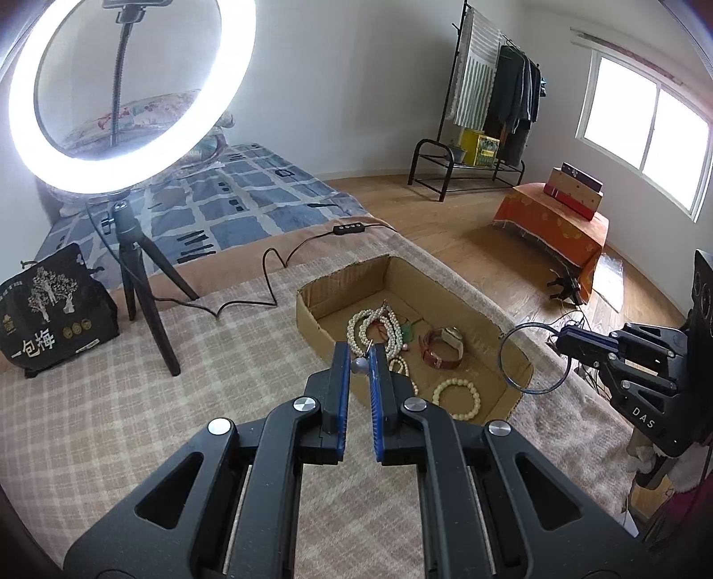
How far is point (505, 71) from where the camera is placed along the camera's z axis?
1419 millimetres

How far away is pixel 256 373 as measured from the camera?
0.945ft

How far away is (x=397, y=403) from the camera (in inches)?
3.26

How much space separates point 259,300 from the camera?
1.240 feet

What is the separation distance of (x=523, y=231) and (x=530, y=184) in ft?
1.412

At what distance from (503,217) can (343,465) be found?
1660mm

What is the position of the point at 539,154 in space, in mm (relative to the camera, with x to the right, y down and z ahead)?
(1928, -1333, 2213)

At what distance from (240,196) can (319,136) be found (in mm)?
1075

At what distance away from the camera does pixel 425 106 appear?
1824 millimetres

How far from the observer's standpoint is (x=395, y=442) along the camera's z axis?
6.9 cm

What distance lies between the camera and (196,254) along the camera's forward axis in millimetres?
467

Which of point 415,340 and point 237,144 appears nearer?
point 415,340

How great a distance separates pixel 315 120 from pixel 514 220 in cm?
134.3

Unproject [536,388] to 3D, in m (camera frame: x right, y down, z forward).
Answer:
(0.252, 0.152, 0.304)

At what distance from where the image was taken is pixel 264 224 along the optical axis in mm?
581

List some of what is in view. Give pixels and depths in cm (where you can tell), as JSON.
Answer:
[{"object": "tripod", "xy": [134, 276], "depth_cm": 22.4}, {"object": "orange-covered stand", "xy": [553, 222], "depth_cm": 124.5}, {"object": "open cardboard box", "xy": [312, 320], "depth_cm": 28.0}, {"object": "bead bracelet", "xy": [457, 397]}, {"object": "black bag", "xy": [49, 311]}, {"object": "thin blue bangle", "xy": [533, 359]}]

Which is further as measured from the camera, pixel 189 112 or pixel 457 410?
pixel 457 410

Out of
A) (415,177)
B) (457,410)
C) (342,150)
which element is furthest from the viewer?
(415,177)
